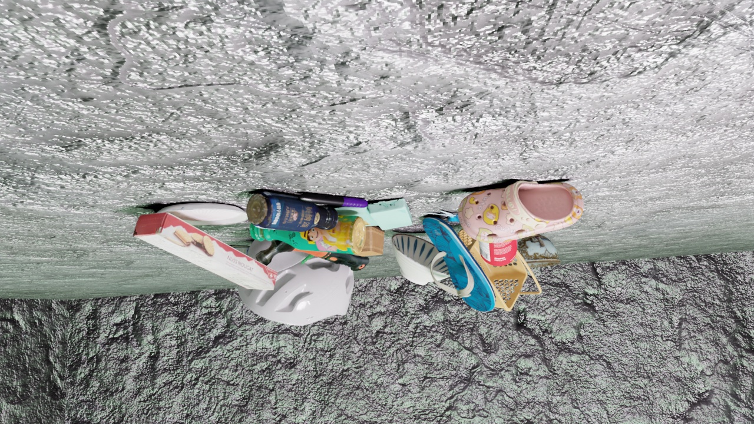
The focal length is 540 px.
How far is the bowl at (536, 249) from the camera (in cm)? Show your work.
Edges: (518, 251), (557, 251)
Physical size across the line of sight ≈ 10.6 cm
Size in the image = 557 - 518 = 39 px
Distance = focal length * physical size / size in the image = 540 * 10.6 / 39 = 146.8 cm
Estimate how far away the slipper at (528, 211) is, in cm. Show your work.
Edges: (459, 223), (580, 193)
Physical size across the line of sight ≈ 19.7 cm
Size in the image = sqrt((580 - 459)^2 + (223 - 193)^2) = 125 px
Distance = focal length * physical size / size in the image = 540 * 19.7 / 125 = 85.1 cm
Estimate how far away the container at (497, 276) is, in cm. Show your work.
Edges: (464, 230), (504, 309)
Physical size across the line of sight ≈ 20.0 cm
Size in the image = sqrt((504 - 464)^2 + (309 - 230)^2) = 89 px
Distance = focal length * physical size / size in the image = 540 * 20.0 / 89 = 121.3 cm
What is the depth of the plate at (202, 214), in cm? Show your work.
Edges: (157, 212), (246, 212)
Physical size across the line of sight ≈ 15.0 cm
Size in the image = 246 - 157 = 89 px
Distance = focal length * physical size / size in the image = 540 * 15.0 / 89 = 91.0 cm
